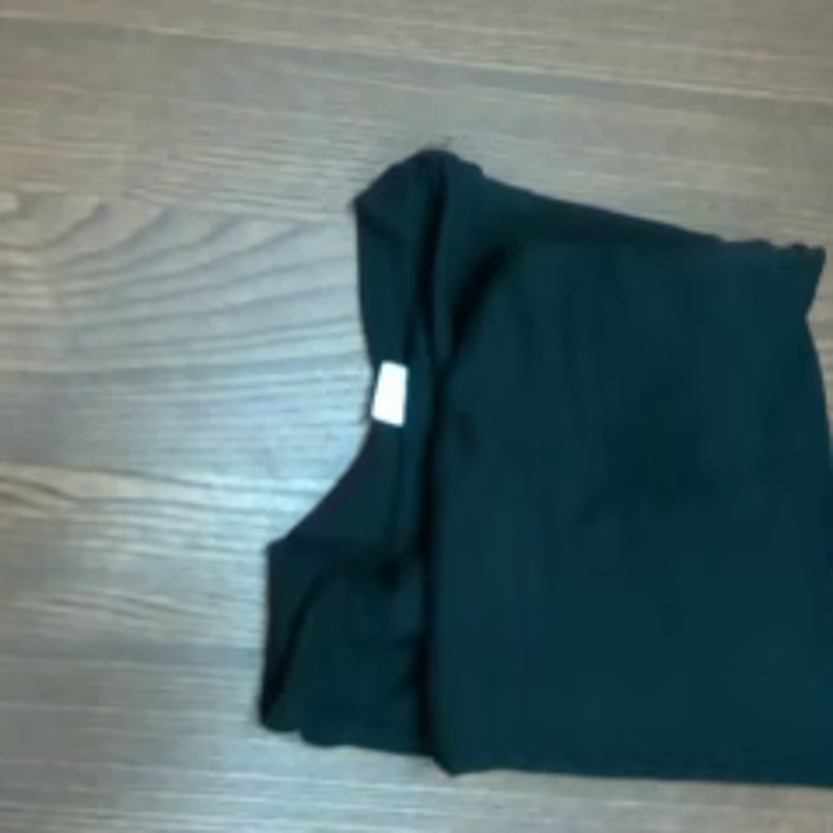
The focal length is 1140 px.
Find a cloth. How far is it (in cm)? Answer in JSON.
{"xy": [551, 579], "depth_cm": 48.8}
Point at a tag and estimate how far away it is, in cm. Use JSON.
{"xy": [386, 411], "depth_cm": 51.2}
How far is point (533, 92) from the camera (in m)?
0.577
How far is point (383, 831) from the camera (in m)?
0.480
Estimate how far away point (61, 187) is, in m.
0.530
